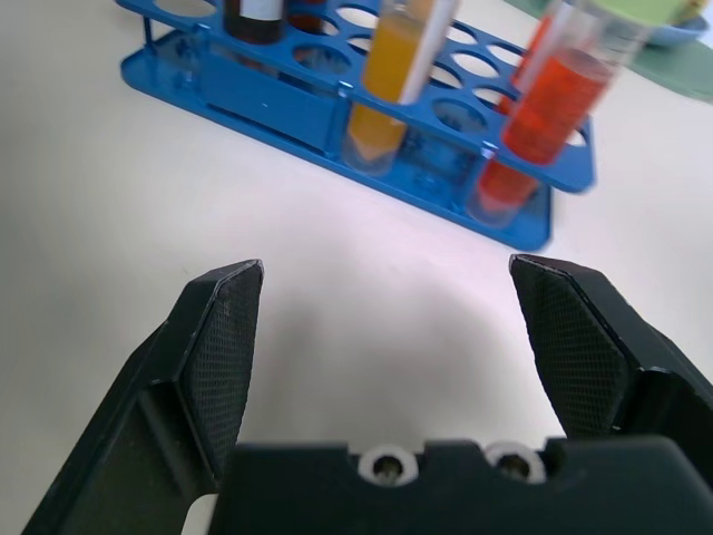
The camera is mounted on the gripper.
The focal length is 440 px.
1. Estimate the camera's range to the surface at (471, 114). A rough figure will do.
22 centimeters
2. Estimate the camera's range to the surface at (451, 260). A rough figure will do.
21 centimeters
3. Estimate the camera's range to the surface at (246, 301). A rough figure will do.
9 centimeters
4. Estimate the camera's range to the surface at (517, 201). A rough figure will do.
22 centimeters
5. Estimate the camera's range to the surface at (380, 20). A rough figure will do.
18 centimeters
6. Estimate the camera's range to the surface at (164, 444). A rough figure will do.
6 centimeters
